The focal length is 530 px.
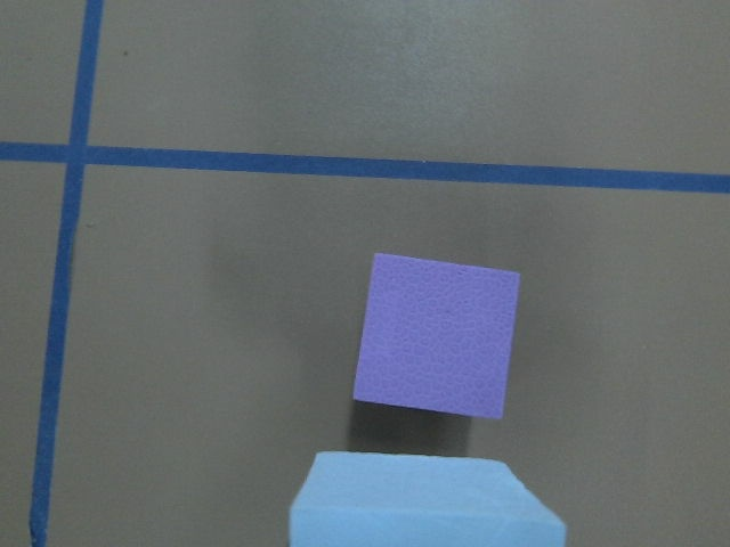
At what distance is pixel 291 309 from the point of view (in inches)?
10.85

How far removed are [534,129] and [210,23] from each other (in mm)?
185

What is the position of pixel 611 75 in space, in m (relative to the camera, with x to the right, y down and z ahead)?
(0.133, -0.105, 0.282)

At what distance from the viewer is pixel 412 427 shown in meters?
0.27

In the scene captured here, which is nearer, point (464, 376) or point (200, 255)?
point (464, 376)

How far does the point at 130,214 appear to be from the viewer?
281 mm

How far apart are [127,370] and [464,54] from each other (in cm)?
24.6

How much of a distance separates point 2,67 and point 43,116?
0.04 metres

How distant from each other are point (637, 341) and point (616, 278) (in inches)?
1.33

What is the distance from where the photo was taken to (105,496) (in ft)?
0.89

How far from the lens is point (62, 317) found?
10.92 inches

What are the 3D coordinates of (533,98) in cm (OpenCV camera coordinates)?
(9.0, -9.3, 28.2)

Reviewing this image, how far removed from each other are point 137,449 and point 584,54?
316mm

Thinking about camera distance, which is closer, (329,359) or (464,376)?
(464,376)

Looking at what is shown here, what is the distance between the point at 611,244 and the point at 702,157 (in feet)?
0.22

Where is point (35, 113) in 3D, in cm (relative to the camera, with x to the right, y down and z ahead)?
(-18.0, -8.6, 28.6)

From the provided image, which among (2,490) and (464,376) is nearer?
(464,376)

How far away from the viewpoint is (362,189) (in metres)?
0.28

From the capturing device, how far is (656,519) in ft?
0.87

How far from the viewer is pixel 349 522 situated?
0.11m

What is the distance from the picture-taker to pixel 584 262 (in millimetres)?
275
